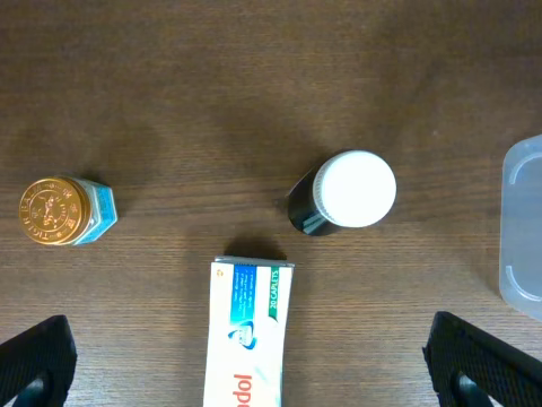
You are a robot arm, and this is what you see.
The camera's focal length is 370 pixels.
[request] Straight-line distance, gripper fingertips to the white carton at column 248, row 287? Report lengths in centimeters.
[reply] ~13 cm
